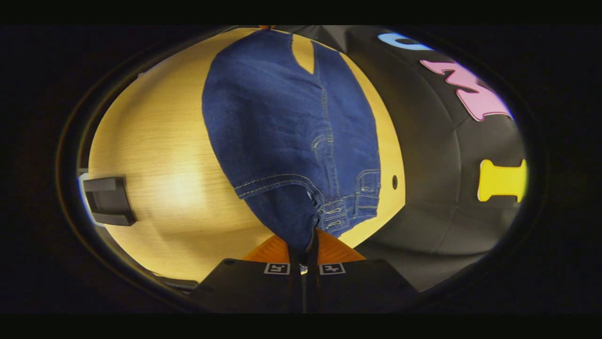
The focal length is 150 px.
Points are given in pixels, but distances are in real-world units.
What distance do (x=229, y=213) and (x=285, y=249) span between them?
91 mm

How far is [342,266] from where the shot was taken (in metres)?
0.067

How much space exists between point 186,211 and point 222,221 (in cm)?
4.6

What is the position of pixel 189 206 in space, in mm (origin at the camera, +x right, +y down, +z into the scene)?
(-127, 43, 131)

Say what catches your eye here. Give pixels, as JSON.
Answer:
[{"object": "dark box", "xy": [109, 200]}]

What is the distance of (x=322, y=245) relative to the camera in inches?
4.08

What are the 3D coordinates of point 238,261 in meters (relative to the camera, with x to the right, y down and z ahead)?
(-0.037, 0.059, 0.069)

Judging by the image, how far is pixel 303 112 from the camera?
21.2cm

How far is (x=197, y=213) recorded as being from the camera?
136 millimetres

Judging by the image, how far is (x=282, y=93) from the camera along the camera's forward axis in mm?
189

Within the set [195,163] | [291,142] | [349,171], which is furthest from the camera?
[349,171]

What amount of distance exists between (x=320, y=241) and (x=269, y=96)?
0.660ft

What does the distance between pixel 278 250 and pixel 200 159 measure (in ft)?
0.435

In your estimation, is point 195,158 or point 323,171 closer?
point 195,158

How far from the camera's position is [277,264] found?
0.072 m

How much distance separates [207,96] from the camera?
129 mm

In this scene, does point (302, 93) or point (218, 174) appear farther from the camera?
point (302, 93)

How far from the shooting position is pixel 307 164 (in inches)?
7.82
